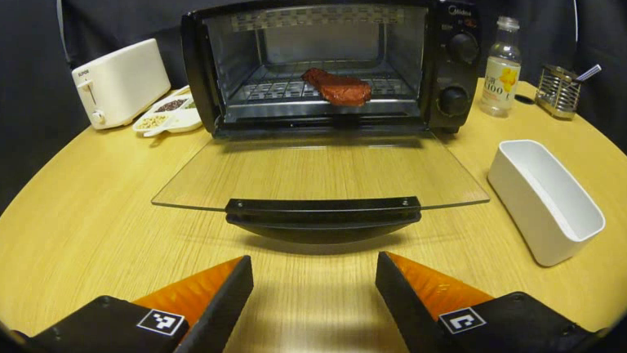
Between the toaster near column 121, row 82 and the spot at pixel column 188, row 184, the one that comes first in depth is the spot at pixel column 188, row 184.
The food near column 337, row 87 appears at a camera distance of 28.3 centimeters.
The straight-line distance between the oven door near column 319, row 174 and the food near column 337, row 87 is 11.7 centimeters.
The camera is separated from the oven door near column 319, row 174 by 27.2 centimeters.
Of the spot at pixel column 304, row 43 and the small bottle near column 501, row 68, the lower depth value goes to the small bottle near column 501, row 68.
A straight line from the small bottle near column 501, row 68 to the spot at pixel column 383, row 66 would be 20.7 centimeters long.
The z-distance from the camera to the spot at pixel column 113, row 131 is 40.2 centimeters.
